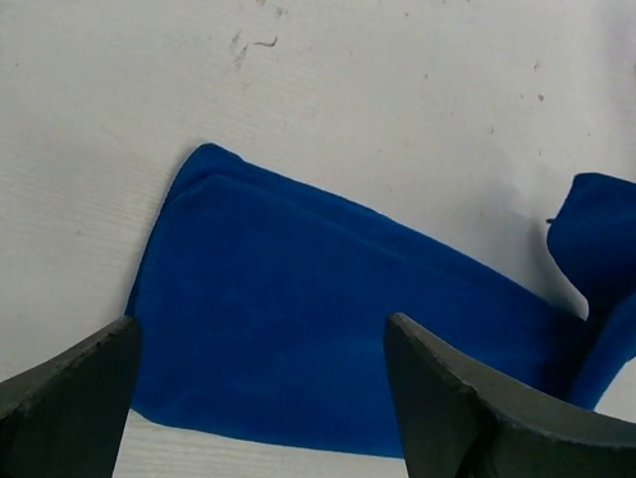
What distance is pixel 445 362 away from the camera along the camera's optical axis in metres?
0.104

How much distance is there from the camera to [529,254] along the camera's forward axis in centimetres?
41.9

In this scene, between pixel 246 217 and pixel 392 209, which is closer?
pixel 246 217

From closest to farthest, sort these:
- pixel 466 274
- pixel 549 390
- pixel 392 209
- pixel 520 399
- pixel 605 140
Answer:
pixel 520 399 < pixel 392 209 < pixel 466 274 < pixel 549 390 < pixel 605 140

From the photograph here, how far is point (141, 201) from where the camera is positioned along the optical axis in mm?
262

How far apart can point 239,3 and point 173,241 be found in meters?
0.148

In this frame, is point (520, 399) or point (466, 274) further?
point (466, 274)

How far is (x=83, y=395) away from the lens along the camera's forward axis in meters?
0.101

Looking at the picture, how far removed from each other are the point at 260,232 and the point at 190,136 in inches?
2.67

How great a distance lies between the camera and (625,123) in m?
0.495

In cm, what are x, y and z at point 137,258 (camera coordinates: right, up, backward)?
(-9.6, -1.0, -26.0)

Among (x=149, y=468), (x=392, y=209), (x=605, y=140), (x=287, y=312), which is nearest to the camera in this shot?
(x=149, y=468)

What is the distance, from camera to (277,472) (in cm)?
29.8

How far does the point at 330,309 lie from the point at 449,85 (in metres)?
0.193

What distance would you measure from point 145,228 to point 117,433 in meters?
0.157

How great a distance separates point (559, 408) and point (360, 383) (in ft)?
0.828

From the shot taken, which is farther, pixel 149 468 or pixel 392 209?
pixel 392 209

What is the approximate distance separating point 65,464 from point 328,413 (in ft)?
0.772

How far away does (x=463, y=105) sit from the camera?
38.5 cm

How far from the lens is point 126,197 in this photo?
0.258 metres

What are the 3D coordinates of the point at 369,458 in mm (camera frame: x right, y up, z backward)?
(34, -145, -332)

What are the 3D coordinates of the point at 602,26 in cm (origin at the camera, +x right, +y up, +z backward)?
(26.8, 20.0, -48.0)

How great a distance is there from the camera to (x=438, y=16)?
375 millimetres
